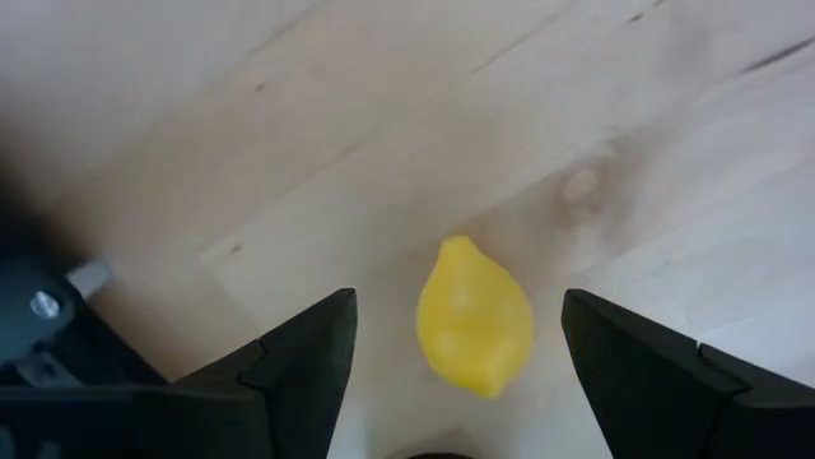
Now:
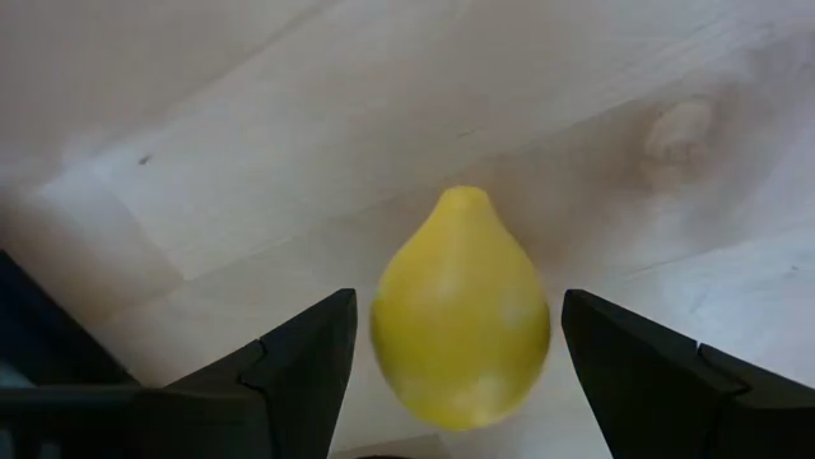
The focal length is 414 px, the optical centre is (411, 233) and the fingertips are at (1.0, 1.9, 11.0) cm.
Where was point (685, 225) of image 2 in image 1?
[599, 241]
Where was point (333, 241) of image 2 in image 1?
[373, 287]
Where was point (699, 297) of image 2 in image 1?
[619, 286]
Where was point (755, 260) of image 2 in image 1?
[645, 258]
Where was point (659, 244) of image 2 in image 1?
[586, 255]
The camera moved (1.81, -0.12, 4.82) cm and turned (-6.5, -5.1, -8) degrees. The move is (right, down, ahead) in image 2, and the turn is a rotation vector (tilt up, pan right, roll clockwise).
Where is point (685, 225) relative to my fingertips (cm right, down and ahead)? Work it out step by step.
In image 1: (599, 241)
Lens distortion: small
With the camera's turn undone = (599, 241) rotated by (6.5, 5.1, 8) degrees = (646, 223)
Parallax in x = 646 - 685 = -39 px
Pixels from centre = 646 - 411 = 235 px
Depth = (focal length * move right - pixels from centre * move ahead) / parallax = (414 * 1.81 - 235 * 4.82) / (-39) = (749.34 - 1132.7) / (-39) = -383.36 / (-39) = 9.8 cm
Right of the camera = (x - centre x) * depth / focal length = (685 - 411) * 9.8 / 414 = 6.5 cm
Down from the camera = (y - centre y) * depth / focal length = (225 - 233) * 9.8 / 414 = -0.2 cm
Offset = (right, down, depth) - fingertips = (6.5, -0.2, 9.8) - (1.0, 1.9, 11.0) = (5.5, -2.1, -1.2) cm
Is that point where the fingertips would close? no
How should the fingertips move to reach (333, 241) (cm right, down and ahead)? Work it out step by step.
In image 1: (373, 287)
Lens distortion: small
With the camera's turn undone = (373, 287) rotated by (6.5, 5.1, 8) degrees = (406, 237)
Parallax in x = 406 - 333 = 73 px
Pixels from centre = 406 - 411 = -5 px
Depth = (focal length * move right - pixels from centre * move ahead) / parallax = (414 * 1.81 - (-5) * 4.82) / 73 = (749.34 - (-24.1)) / 73 = 773.44 / 73 = 10.6 cm
Right of the camera = (x - centre x) * depth / focal length = (333 - 411) * 10.6 / 414 = -2.0 cm
Down from the camera = (y - centre y) * depth / focal length = (241 - 233) * 10.6 / 414 = 0.2 cm
Offset = (right, down, depth) - fingertips = (-2.0, 0.2, 10.6) - (1.0, 1.9, 11.0) = (-3.0, -1.7, -0.4) cm
Is that point where the fingertips would close? maybe
